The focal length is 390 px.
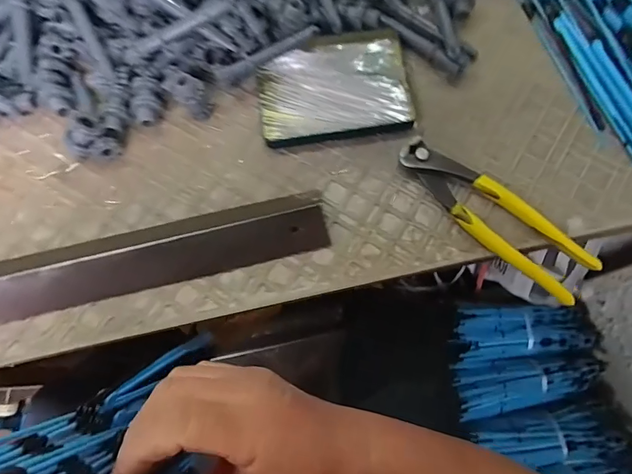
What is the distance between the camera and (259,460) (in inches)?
6.78

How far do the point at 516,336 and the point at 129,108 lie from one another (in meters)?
0.84

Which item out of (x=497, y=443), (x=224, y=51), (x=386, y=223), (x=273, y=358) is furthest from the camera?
(x=273, y=358)

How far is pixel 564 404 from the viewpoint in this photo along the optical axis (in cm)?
82.7

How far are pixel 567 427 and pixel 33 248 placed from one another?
0.96 meters

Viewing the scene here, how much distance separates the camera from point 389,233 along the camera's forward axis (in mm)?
302

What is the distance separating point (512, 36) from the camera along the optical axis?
1.171ft

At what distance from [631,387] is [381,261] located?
864 millimetres

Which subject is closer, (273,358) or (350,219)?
(350,219)

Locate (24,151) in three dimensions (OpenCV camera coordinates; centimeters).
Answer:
(-24.4, -7.1, 34.8)

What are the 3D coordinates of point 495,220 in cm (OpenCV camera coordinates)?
(14.2, -1.3, 30.0)

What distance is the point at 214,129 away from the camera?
13.52 inches

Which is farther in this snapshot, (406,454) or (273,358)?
(273,358)

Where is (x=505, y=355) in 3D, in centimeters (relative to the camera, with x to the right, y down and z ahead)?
(41.7, 25.9, 82.1)

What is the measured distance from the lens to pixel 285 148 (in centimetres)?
32.8

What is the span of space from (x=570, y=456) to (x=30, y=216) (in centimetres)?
98.3

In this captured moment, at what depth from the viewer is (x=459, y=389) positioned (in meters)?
0.80

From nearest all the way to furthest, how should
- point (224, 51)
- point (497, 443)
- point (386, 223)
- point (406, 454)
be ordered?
point (406, 454), point (386, 223), point (224, 51), point (497, 443)

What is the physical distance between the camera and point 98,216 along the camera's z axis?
32.1 centimetres

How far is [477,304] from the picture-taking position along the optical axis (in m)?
0.90

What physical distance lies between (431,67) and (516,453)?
78.7 cm

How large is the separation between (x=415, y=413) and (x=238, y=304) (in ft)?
2.36

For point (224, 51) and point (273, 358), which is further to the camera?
point (273, 358)
